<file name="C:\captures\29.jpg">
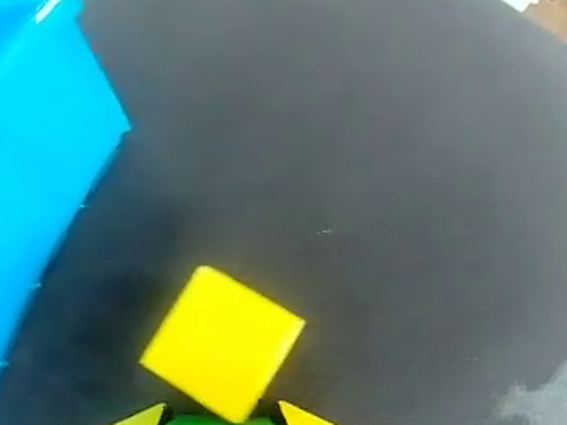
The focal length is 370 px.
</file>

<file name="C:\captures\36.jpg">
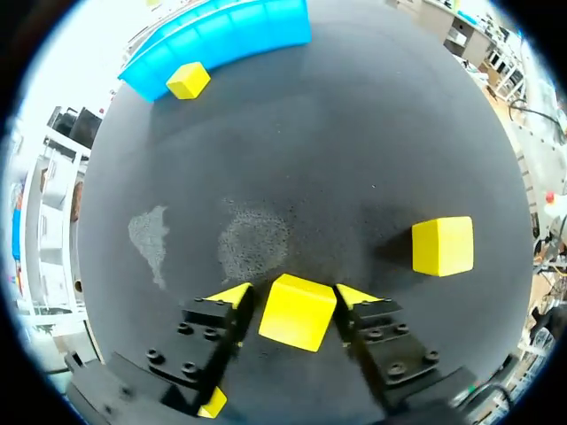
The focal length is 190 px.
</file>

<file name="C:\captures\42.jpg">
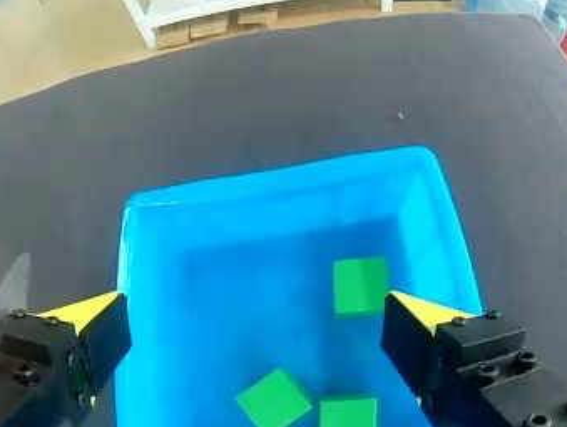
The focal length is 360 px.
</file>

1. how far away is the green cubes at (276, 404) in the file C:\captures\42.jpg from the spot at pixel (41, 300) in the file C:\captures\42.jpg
0.220 m
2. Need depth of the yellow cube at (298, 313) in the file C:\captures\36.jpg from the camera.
Around 0.078 m.
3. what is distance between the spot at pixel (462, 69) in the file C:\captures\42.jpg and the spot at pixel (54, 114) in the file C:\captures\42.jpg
Somewhere around 0.433 m.
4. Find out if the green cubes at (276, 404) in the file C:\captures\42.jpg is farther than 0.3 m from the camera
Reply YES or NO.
NO.
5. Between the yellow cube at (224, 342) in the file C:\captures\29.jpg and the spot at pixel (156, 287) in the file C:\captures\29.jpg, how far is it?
They're about 0.044 m apart.
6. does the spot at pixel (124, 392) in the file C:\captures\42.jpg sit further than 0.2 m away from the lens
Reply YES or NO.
NO.
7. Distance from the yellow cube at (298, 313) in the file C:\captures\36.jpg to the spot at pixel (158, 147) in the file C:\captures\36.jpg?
I'd say 0.189 m.
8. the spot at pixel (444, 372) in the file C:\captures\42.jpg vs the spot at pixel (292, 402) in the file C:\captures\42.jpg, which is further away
It would be the spot at pixel (292, 402) in the file C:\captures\42.jpg.
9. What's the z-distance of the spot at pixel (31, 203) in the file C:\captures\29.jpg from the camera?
About 0.100 m from the camera.
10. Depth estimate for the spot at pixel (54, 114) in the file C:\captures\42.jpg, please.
Roughly 0.335 m.
